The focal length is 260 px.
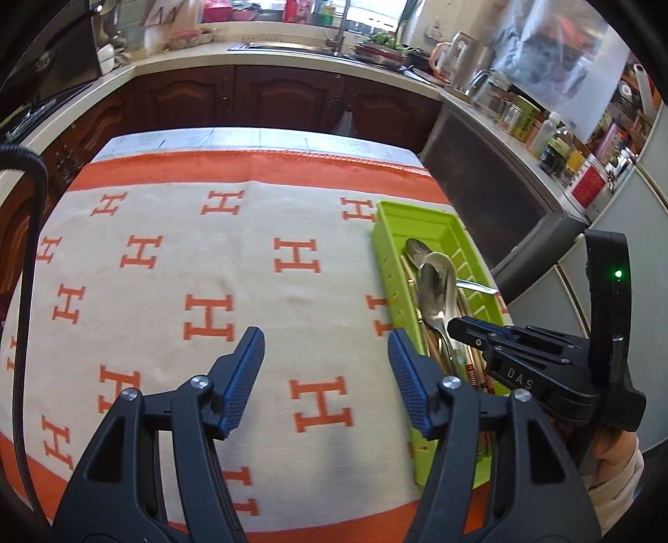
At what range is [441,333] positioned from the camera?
0.753ft

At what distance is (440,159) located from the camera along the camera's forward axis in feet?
2.696

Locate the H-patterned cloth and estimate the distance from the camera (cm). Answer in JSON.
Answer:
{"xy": [168, 259], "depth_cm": 22.6}

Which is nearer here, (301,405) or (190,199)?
(301,405)

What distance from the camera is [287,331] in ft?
0.702

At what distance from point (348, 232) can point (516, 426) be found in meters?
0.271

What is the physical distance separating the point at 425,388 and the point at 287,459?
0.146 meters

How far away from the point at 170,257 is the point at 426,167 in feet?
3.071

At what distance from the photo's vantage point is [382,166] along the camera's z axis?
0.423 meters

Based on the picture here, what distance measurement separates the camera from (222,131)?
1.324 feet

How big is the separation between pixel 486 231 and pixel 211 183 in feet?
2.310

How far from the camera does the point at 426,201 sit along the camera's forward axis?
389mm

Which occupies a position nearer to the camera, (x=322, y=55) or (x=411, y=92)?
(x=322, y=55)

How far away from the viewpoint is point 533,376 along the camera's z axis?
90 millimetres

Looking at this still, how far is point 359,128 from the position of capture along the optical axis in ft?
2.771

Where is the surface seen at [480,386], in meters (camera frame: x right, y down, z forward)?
(0.155, 0.127, 0.203)

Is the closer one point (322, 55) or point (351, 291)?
point (351, 291)

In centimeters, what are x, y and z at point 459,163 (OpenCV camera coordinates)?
(43.9, -32.6, 73.0)
